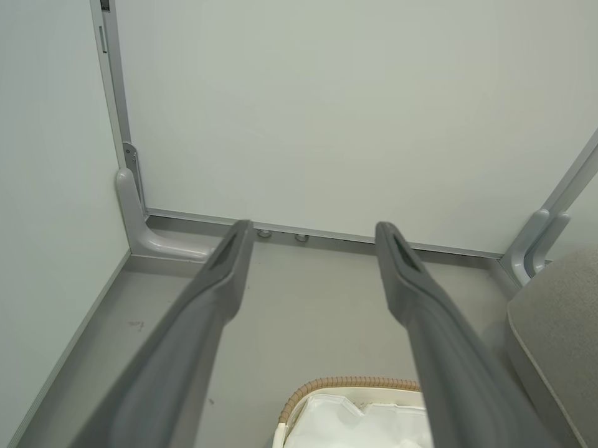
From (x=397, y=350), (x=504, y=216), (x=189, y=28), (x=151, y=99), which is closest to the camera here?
(x=189, y=28)

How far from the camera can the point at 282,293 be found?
27.82 inches

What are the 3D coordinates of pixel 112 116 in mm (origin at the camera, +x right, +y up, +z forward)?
(-293, 170, 470)

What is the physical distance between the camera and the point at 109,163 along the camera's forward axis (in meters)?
0.49

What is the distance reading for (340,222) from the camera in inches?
29.98

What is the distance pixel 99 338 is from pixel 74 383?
0.08m

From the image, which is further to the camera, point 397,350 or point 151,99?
point 397,350

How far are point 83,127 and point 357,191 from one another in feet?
1.74

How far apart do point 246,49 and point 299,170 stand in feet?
0.85

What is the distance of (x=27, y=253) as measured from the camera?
13.62 inches

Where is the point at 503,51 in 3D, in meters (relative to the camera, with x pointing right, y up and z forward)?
(0.376, 0.318, 0.522)

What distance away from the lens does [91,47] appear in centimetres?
39.1

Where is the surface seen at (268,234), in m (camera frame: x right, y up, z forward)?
(-0.083, -0.027, 0.848)

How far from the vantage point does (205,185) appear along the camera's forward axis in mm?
689

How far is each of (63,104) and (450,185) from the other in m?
0.73

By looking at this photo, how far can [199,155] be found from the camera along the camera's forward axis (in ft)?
2.11

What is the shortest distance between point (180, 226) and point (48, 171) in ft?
1.51

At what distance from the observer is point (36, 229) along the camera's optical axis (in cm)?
35.4

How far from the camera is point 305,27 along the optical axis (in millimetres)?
497

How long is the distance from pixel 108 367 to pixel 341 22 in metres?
0.71

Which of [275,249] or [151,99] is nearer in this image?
[151,99]

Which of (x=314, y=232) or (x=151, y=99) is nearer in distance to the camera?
(x=151, y=99)

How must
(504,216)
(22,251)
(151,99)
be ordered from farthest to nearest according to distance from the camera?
(504,216) > (151,99) > (22,251)
